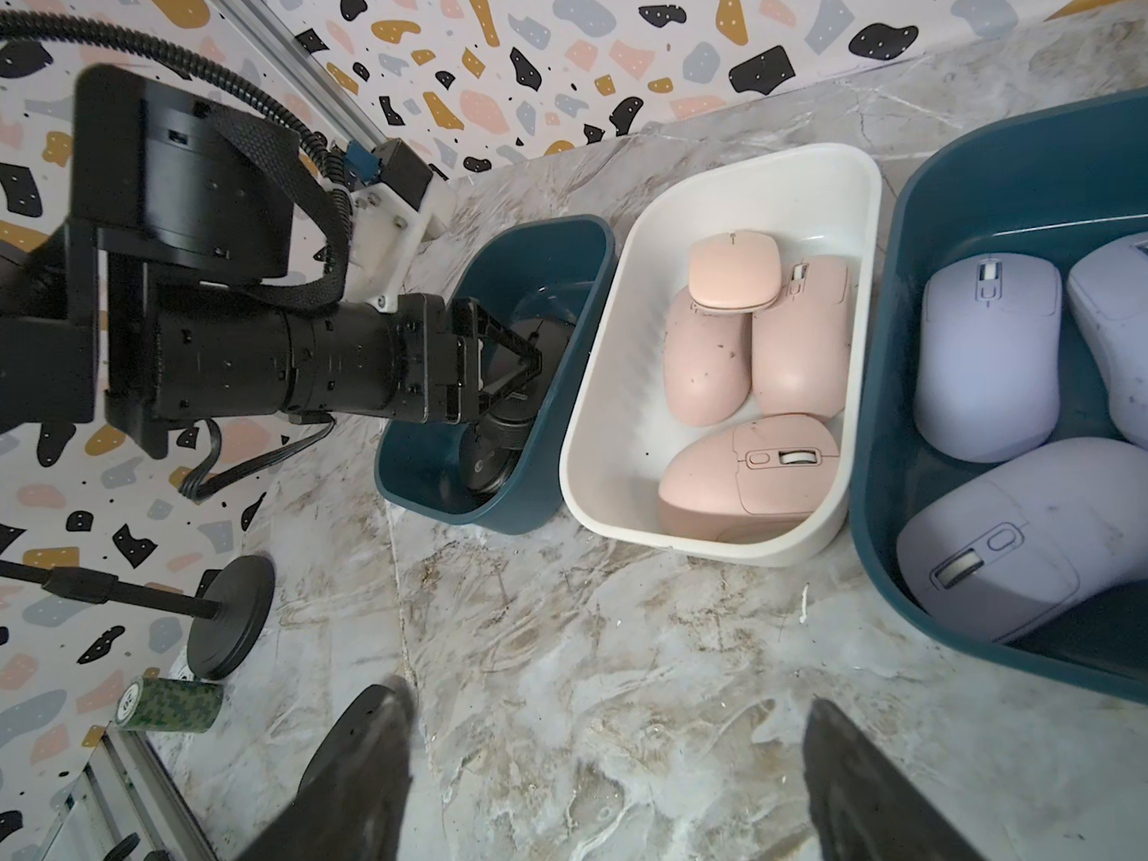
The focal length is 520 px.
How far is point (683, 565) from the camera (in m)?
0.313
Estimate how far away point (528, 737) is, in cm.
31.7
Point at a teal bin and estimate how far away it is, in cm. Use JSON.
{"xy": [539, 272], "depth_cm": 47.8}
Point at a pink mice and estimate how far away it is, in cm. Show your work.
Location: (800, 330)
Opposite edges: (800, 412), (802, 261)
Size in the image = √((802 − 800)² + (412 − 261)²) = 151 px
Actual size ≈ 9.1 cm
Distance = focal length × actual size / size in the image = 520 × 9.1 / 151 = 31.3 cm
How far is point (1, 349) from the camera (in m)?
0.164
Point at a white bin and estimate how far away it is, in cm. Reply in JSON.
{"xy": [805, 195], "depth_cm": 33.7}
